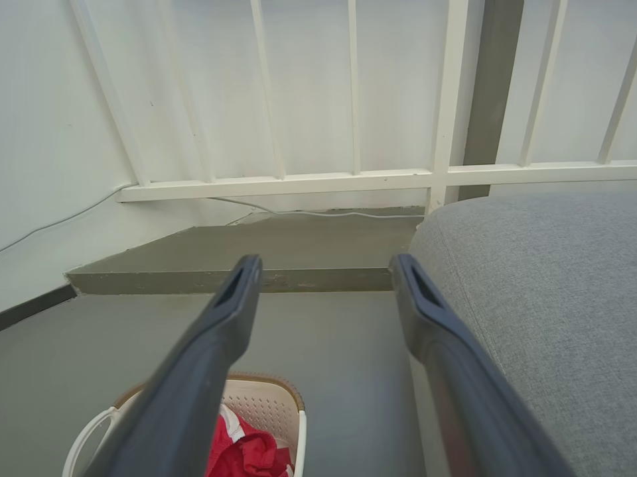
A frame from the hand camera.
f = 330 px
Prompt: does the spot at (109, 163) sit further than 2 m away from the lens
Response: No

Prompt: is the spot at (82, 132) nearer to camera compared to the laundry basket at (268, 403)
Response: No

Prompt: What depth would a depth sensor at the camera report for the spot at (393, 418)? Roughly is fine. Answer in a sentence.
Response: The camera is 0.55 m from the spot at (393, 418).

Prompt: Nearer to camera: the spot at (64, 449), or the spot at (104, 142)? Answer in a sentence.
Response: The spot at (64, 449) is nearer the lens.

